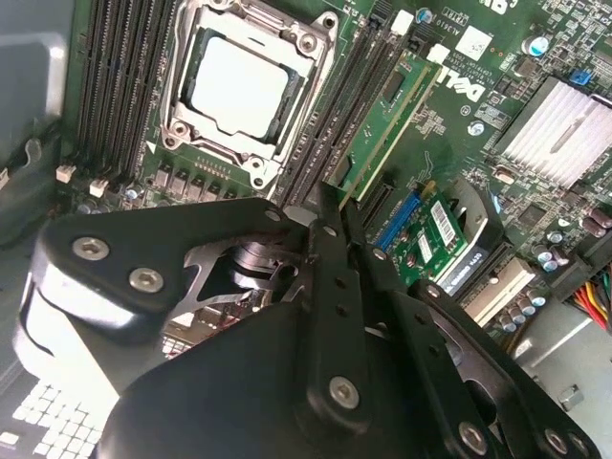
For this image, determine the depth of pixel [327, 81].
A: 10 centimetres
B: 19 centimetres
B: 19 centimetres
Depth-wise, which is further back, pixel [551, 109] or pixel [111, 242]?
A: pixel [111, 242]
B: pixel [551, 109]
B: pixel [551, 109]
From this vantage point, how far off is pixel [191, 66]?
A: 19 centimetres
B: 78 centimetres
C: 39 centimetres
D: 10 centimetres
A: 19 centimetres
Could you figure out which of pixel [466, 299] and pixel [434, 371] is farther away?
A: pixel [466, 299]
B: pixel [434, 371]
A: pixel [466, 299]
Depth to pixel [504, 156], please.
A: 21 centimetres
B: 11 centimetres
C: 6 centimetres
A: 21 centimetres
